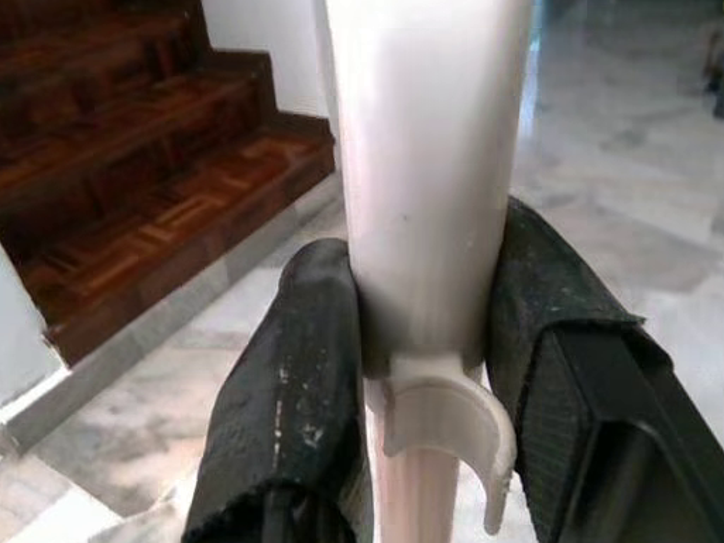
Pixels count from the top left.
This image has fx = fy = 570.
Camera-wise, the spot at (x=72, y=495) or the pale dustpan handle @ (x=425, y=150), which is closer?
pale dustpan handle @ (x=425, y=150)
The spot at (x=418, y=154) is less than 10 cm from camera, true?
Yes.
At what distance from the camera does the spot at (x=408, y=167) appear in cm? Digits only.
6.7
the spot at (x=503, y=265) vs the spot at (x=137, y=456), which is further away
spot at (x=137, y=456)
